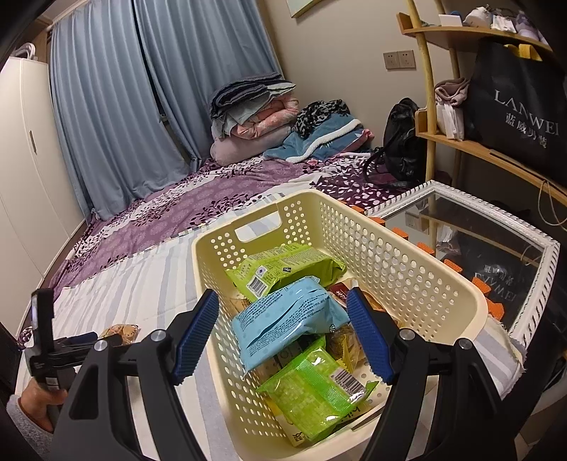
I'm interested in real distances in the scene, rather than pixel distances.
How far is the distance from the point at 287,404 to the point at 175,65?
5.955 feet

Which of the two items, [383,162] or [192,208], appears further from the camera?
[192,208]

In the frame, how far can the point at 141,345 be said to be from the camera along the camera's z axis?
0.202 feet

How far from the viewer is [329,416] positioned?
108 mm

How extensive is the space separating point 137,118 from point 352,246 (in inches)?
64.15

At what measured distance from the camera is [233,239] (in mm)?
305

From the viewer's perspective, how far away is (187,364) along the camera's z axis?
6.6cm

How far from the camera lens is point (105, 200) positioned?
4.034 feet

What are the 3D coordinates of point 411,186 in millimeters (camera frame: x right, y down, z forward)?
(425, -157, 622)

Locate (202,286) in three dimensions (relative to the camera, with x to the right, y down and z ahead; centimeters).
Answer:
(-8.1, 5.3, 20.5)

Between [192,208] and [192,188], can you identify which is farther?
[192,188]

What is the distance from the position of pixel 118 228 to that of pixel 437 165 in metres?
1.693

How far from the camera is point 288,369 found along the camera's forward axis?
5.70 inches

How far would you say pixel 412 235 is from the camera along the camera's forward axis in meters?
0.353

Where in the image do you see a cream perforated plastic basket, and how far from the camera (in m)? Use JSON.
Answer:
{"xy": [408, 270], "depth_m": 0.179}

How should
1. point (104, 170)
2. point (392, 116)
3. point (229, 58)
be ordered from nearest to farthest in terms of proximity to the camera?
point (392, 116) < point (104, 170) < point (229, 58)

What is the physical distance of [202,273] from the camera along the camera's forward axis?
234 mm

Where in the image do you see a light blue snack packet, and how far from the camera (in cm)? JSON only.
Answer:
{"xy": [287, 325], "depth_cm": 16.3}

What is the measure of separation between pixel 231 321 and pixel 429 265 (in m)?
0.208
